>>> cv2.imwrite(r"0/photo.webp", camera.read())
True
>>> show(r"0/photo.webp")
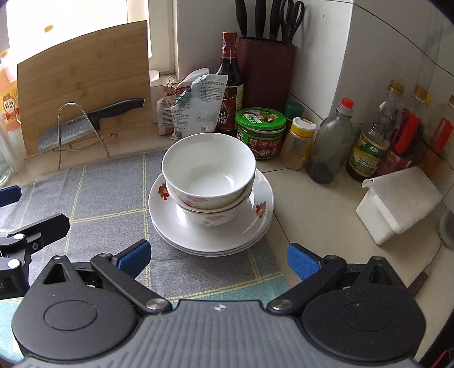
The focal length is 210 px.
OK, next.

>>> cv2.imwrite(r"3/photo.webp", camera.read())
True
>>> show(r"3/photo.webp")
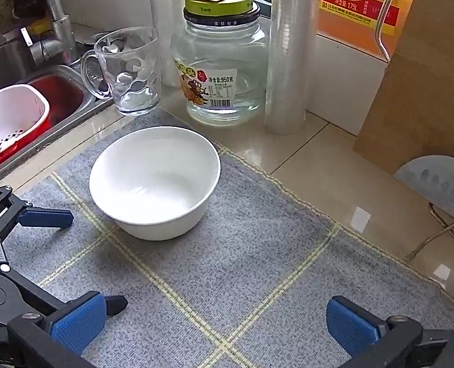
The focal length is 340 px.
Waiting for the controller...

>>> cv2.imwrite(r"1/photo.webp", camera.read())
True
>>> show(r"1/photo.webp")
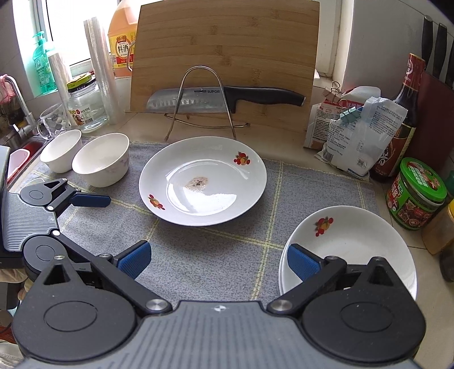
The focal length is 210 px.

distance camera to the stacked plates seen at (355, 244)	23.5 centimeters
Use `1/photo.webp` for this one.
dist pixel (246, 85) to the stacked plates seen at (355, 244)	29.5 centimeters
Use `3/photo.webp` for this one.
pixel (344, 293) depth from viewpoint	25.7 centimeters
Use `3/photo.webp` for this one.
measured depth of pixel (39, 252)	28.1 centimeters
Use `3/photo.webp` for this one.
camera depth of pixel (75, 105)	46.5 centimeters
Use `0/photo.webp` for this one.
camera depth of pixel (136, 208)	33.5 centimeters
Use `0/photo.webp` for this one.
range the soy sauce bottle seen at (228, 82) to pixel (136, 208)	30.2 centimeters
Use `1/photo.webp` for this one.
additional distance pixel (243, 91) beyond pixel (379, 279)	23.9 centimeters
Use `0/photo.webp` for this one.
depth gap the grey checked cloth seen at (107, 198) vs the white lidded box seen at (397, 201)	8.9 centimeters
